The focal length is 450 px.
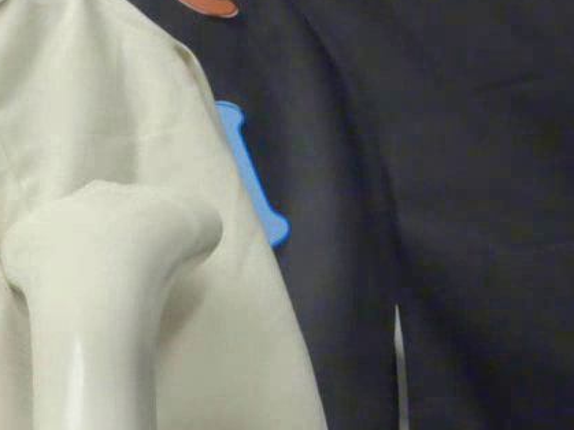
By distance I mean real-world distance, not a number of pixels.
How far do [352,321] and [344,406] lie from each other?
17.4cm

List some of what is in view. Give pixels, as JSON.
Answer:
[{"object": "steamer", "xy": [95, 408]}, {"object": "black cloth wall", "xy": [533, 218]}]

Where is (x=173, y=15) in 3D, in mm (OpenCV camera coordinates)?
(-185, -496, 859)

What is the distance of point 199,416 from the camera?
0.674 feet

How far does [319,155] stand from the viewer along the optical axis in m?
0.832

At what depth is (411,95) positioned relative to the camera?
0.888 m

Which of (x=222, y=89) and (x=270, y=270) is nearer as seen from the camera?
(x=270, y=270)

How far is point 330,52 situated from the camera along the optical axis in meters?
0.968

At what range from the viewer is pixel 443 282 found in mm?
812

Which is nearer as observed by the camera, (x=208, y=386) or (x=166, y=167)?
(x=208, y=386)

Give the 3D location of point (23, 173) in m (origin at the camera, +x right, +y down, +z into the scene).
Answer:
(-0.141, -0.033, 0.218)

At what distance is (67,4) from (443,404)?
3.115ft

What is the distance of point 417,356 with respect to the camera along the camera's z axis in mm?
849

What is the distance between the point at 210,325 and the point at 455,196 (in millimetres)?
707

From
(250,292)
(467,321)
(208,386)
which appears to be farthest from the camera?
(467,321)

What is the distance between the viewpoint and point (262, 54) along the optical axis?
920 millimetres

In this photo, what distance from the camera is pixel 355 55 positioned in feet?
3.101

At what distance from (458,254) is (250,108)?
0.489 meters
